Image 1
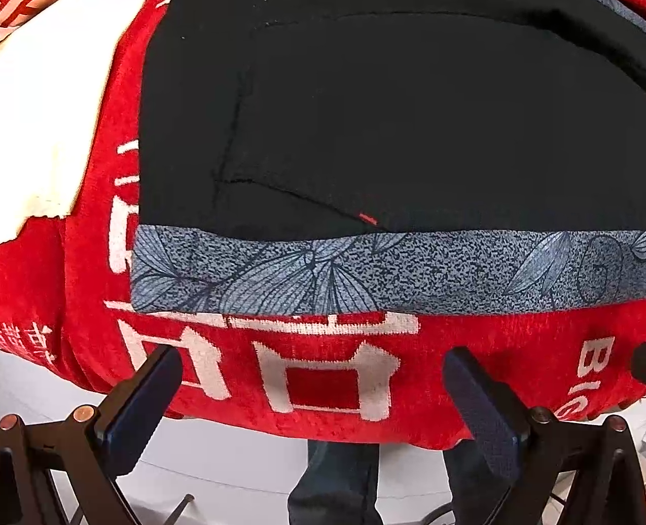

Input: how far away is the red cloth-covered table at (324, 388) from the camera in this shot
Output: 182 mm
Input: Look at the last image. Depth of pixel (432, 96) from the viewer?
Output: 144 mm
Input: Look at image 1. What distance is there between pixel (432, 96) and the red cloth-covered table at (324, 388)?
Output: 180 mm
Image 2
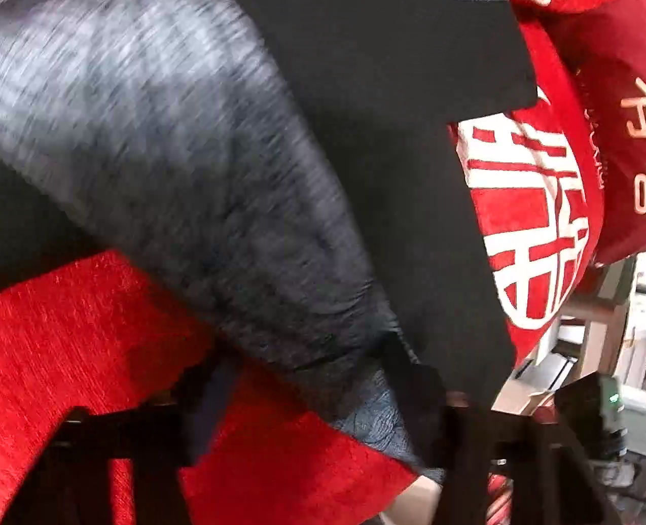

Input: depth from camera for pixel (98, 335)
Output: 95 mm
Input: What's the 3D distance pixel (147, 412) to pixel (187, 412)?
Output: 13 mm
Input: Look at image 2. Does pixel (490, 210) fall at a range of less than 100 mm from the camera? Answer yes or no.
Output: no
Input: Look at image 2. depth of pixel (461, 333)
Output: 188 mm
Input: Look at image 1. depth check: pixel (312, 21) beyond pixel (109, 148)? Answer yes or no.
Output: no
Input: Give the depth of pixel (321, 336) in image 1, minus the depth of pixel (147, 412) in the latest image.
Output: 107 mm
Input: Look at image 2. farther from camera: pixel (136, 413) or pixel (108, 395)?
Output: pixel (108, 395)
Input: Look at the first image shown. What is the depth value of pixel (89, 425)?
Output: 59 mm
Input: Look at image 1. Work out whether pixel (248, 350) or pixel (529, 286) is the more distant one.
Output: pixel (248, 350)
